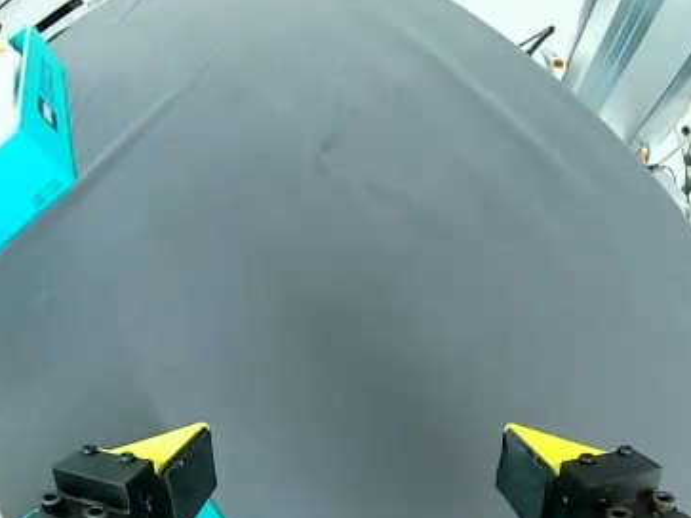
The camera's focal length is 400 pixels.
<question>Estimate the distance between the camera and the point at (558, 39). (Unit: centimeters)</question>
<answer>Approx. 95.1 cm</answer>
<question>Along the viewing direction, how far away is the point at (246, 18)? (Unit: centimeters)</question>
<answer>Approx. 57.8 cm</answer>
<question>Distance of the point at (198, 418) from the lens? (Unit: centimeters)</question>
<answer>Approx. 34.5 cm</answer>
<question>Range to the point at (408, 484)? (Unit: centimeters)</question>
<answer>Approx. 31.3 cm</answer>
<question>How much more depth does the point at (120, 119) have than the point at (360, 227)? (Unit: centimeters)</question>
<answer>Approx. 9.5 cm</answer>
<question>depth from camera for the point at (511, 364)
(Unit: centimeters)</question>
<answer>Approx. 34.9 cm</answer>
<question>Estimate how far the point at (360, 227) lies from the point at (511, 364) in the physical scene. (Unit: centimeters)</question>
<answer>Approx. 20.3 cm</answer>
<question>In the actual world, the point at (408, 484) is how far from the point at (558, 39)? (Unit: centimeters)</question>
<answer>Approx. 122.1 cm</answer>
